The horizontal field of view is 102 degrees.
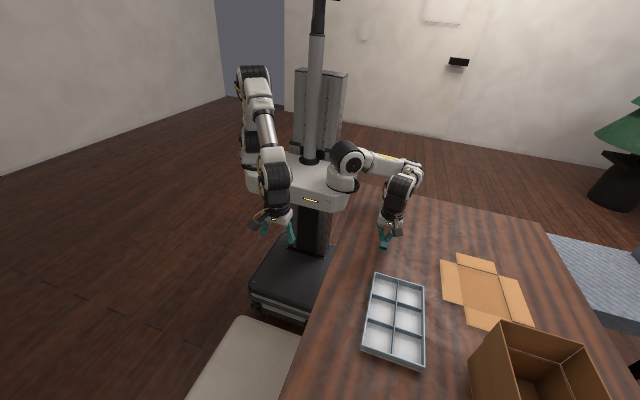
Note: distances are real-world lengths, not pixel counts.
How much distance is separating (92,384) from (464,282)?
1542 millimetres

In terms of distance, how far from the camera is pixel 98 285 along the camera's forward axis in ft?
4.890

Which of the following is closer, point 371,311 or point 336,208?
point 371,311

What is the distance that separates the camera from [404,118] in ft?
12.803

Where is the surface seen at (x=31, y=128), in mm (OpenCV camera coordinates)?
(-2651, -657, 2386)

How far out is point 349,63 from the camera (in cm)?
373.6

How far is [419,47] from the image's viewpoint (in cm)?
338.4

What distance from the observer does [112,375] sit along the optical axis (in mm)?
1141

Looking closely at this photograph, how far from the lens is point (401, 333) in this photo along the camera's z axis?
63.1cm

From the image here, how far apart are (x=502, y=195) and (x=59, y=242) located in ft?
12.358

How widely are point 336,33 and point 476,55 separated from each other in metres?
1.835

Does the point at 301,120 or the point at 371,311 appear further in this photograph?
the point at 301,120

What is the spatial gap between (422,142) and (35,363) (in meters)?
4.090

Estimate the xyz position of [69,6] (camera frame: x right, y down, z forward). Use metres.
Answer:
(-2.350, -1.815, 2.435)

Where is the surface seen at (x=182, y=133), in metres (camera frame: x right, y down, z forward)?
(-1.766, -0.854, 3.333)

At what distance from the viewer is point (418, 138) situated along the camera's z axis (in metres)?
3.875

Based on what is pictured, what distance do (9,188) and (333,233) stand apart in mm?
2695

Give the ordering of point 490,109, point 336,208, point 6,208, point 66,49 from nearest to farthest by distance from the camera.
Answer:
point 336,208, point 6,208, point 66,49, point 490,109

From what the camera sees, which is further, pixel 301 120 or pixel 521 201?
pixel 521 201

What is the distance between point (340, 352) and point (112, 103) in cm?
373.6

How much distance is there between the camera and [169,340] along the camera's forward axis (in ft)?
4.194

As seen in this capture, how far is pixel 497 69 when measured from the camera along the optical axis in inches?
128.92

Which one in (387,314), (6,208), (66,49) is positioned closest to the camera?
(387,314)
